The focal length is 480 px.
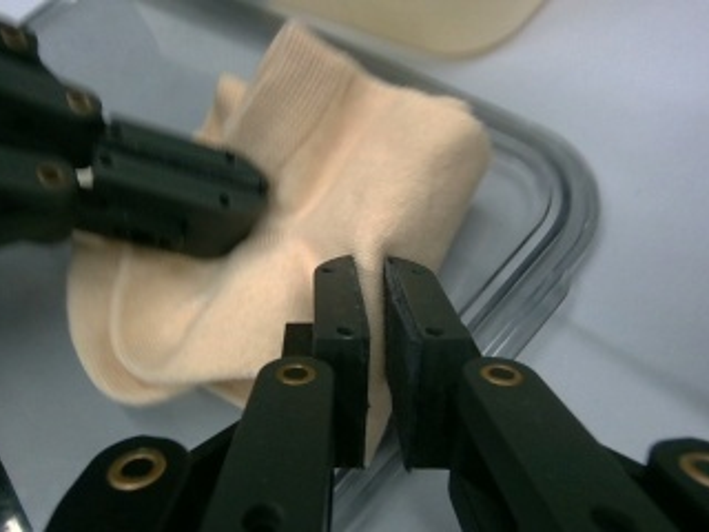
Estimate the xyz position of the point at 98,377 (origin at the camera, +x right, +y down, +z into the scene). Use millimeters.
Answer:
(-56, 24, 101)

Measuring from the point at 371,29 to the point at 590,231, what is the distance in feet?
0.34

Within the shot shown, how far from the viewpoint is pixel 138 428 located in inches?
4.51

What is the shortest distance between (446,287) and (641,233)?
4.9cm

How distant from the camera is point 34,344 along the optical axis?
146 mm

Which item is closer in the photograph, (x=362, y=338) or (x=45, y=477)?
(x=362, y=338)

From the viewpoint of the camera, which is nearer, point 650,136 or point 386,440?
point 386,440

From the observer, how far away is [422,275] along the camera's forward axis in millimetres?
87

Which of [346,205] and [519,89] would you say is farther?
[519,89]

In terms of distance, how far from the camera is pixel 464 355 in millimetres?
70

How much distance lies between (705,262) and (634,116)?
4.8 centimetres

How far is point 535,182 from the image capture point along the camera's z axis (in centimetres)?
13.3

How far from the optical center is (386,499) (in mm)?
105

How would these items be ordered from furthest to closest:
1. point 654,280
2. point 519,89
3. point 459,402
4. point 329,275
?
point 519,89 → point 654,280 → point 329,275 → point 459,402

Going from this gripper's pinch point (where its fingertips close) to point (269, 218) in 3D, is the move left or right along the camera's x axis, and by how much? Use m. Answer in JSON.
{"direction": "left", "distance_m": 0.021}

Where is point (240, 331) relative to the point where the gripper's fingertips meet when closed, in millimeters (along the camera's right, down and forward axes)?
(-24, 6, -21)

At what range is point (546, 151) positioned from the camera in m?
0.14

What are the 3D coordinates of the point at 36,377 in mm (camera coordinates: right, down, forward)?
(-97, 34, 140)

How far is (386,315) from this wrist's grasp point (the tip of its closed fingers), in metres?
0.03

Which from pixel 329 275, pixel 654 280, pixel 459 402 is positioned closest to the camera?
pixel 459 402

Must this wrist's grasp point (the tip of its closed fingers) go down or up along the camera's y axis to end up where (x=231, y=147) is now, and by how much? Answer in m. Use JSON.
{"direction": "up", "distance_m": 0.033}

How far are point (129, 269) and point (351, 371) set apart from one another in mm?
63

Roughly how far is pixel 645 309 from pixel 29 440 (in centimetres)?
16.4

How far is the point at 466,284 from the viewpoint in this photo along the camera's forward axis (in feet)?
0.40

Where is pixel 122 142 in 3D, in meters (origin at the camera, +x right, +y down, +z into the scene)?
(-0.048, -0.025, 0.096)

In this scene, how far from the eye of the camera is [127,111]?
0.19 m
